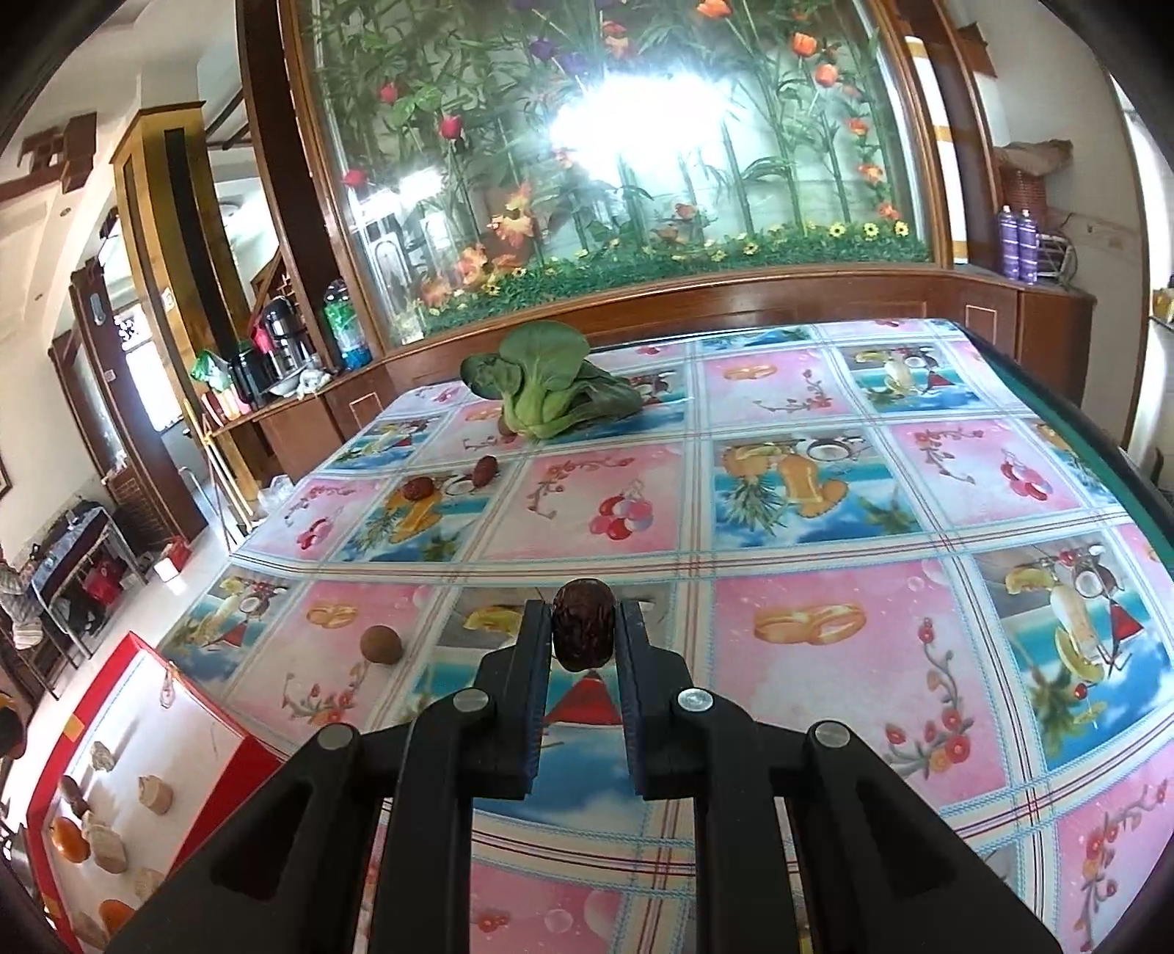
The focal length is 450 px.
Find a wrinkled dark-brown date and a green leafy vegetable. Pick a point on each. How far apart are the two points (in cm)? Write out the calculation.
Wrinkled dark-brown date: pixel (585, 604), depth ≈ 11.9 cm
Green leafy vegetable: pixel (548, 389), depth ≈ 37.8 cm
Gap across the image ≈ 12.4 cm
Depth gap = 37.8 − 11.9 = 25.9 cm
Total distance = √(gap across the image² + depth gap²) = √(12.4² + 25.9²) = 28.7 cm
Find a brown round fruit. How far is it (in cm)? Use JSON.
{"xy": [381, 643], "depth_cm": 21.2}
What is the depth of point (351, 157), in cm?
100.4
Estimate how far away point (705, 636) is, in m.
0.188
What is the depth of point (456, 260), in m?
1.172
